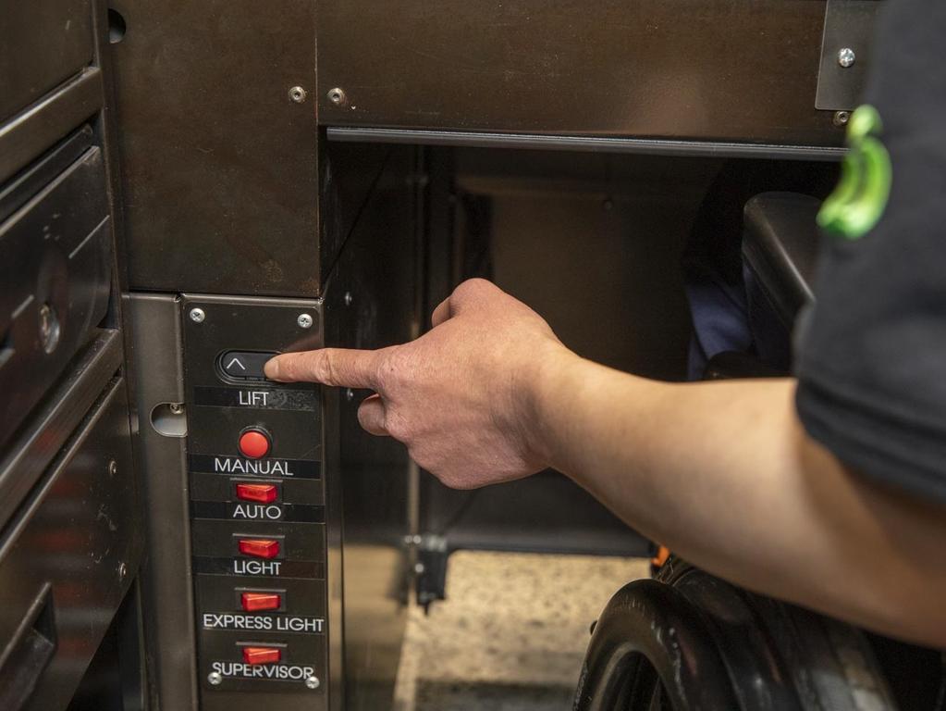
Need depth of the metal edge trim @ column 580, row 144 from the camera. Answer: ~1.38 m.
